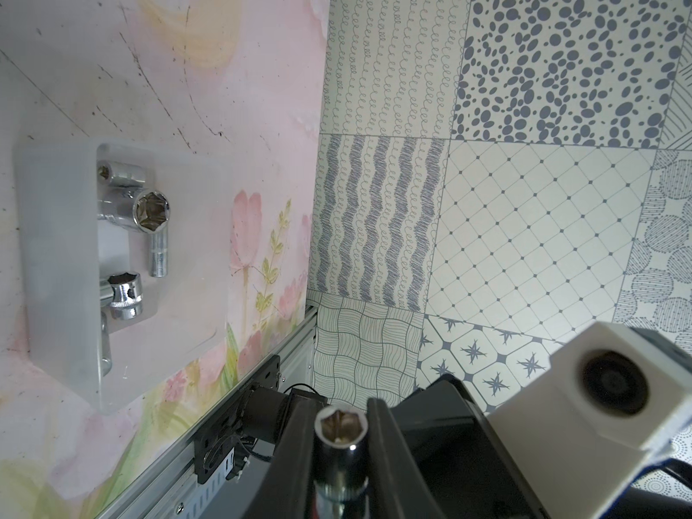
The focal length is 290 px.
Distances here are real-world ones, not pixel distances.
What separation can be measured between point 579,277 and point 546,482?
1.892ft

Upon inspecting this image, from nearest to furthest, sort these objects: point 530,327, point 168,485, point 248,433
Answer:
point 168,485, point 248,433, point 530,327

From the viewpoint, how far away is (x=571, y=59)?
1.729 ft

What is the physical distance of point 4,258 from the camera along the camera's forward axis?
0.163 meters

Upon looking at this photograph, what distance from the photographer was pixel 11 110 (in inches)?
6.12

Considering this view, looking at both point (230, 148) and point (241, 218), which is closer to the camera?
point (230, 148)

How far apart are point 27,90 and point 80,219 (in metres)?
0.091

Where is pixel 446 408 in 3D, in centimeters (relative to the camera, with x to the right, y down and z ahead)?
(4.8, 6.7, 14.3)

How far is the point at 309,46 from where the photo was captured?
0.488 meters

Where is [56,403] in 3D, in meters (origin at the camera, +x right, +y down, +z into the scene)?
(-0.204, 0.095, 0.202)

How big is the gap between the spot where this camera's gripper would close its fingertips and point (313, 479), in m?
0.031

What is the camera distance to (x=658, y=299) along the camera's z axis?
0.547 m

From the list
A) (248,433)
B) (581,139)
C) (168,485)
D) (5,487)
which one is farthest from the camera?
(581,139)

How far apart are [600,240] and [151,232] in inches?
28.06

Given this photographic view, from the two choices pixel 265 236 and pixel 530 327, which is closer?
pixel 265 236

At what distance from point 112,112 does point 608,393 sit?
0.321m

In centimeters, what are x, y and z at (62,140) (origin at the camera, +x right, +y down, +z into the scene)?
(-18.2, -7.1, 18.0)

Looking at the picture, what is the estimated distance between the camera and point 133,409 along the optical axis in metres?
0.265

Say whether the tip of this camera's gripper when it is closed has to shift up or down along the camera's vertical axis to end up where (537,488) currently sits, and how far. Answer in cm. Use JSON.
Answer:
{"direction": "down", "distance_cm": 4.9}

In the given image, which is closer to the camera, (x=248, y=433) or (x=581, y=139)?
(x=248, y=433)

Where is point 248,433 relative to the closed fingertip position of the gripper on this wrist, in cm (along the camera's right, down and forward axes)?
(-13.7, 18.0, 31.5)

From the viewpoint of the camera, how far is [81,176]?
137mm

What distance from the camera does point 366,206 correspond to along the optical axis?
2.196 feet

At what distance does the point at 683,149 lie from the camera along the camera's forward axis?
1.654ft

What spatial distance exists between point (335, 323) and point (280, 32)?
574 millimetres

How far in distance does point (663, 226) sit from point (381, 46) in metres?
0.617

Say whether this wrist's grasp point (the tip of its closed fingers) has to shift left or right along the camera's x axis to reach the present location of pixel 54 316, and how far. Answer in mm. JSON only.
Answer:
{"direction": "left", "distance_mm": 165}
